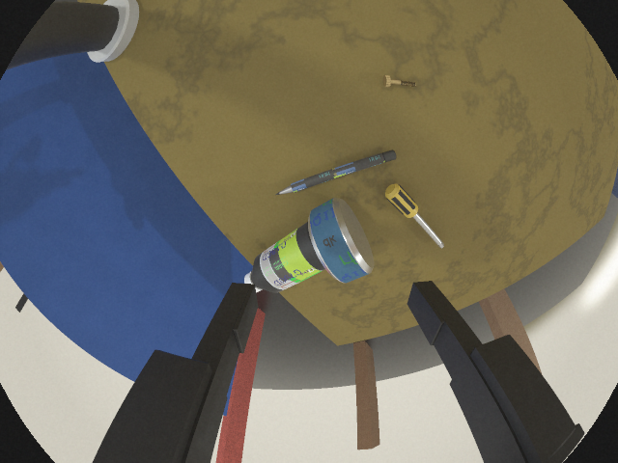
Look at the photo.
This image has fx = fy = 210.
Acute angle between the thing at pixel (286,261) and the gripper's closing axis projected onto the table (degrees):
41
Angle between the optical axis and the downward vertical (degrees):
38
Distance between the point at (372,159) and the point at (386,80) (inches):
3.1
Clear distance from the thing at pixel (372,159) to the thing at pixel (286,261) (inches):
1.4
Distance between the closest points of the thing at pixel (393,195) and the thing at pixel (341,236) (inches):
1.6
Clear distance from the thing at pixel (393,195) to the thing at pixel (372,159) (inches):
1.0
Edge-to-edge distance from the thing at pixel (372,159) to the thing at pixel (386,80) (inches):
2.5
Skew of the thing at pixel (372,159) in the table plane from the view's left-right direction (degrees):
23
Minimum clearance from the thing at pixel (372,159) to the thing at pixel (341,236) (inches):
0.7
